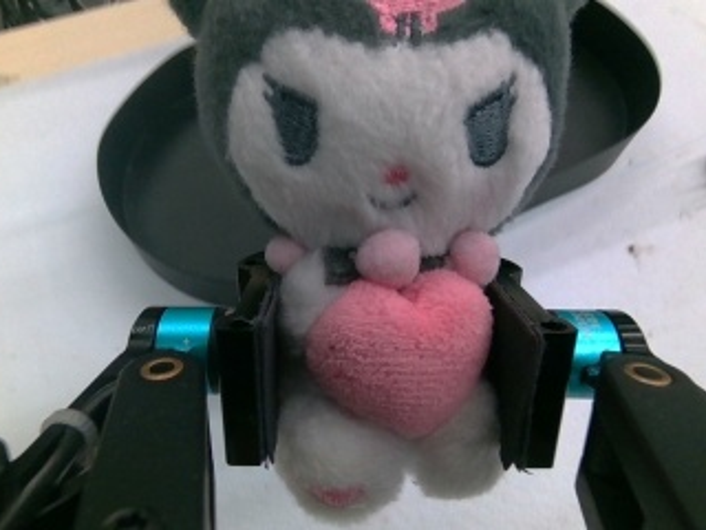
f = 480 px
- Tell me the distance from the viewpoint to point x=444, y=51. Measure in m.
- ~0.053 m
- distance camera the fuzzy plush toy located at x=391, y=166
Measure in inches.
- ~2.2 in
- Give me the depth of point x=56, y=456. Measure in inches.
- ~2.3 in
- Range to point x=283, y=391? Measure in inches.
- ~3.2 in
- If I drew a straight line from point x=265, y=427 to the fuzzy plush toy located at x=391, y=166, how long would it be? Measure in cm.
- ~4.7 cm
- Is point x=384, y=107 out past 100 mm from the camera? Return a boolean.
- false
